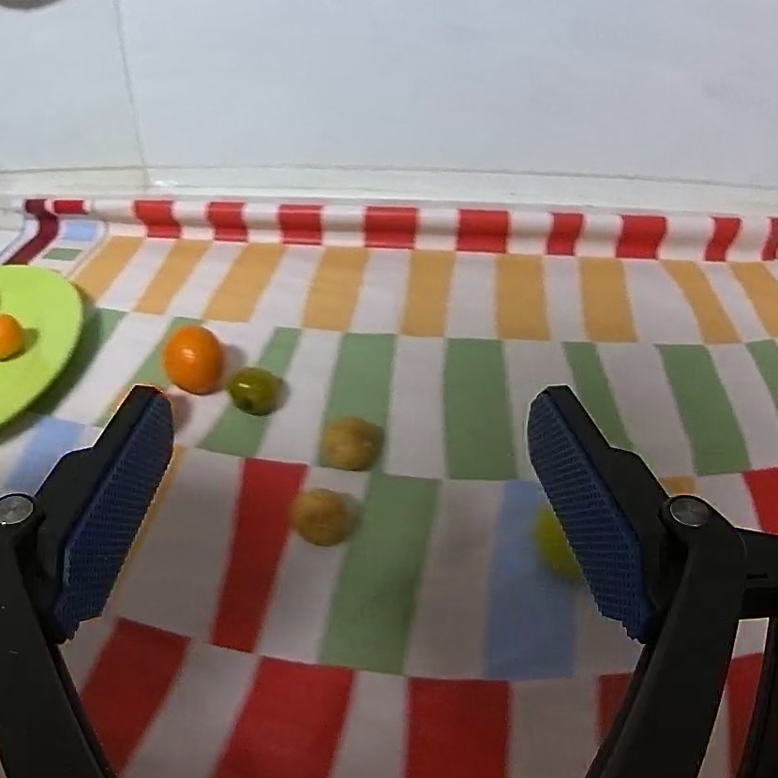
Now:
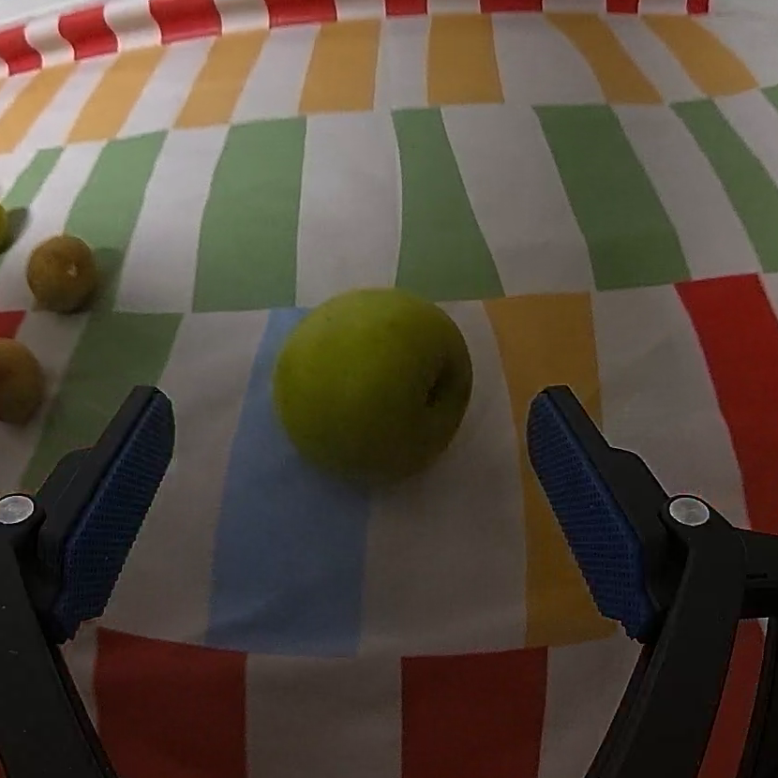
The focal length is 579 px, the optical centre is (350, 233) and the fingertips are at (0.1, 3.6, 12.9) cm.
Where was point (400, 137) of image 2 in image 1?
[570, 363]
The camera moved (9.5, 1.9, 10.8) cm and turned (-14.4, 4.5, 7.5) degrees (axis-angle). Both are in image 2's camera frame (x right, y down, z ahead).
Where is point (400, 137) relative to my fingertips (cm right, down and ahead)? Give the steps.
Match in image 1: (570, 363)
Lens distortion: too large to triangulate
Depth by eye ≈ 25.6 cm
Right of the camera = (x − centre x) × depth / focal length = (400 − 350) × 25.6 / 579 = 2.2 cm
Down from the camera = (y − centre y) × depth / focal length = (137 − 233) × 25.6 / 579 = -4.2 cm
From the fingertips = (right, down, depth) − fingertips = (2.2, -4.2, 25.6) − (0.1, 3.6, 12.9) = (2.1, -7.8, 12.7) cm
Is that point where the fingertips would close? no
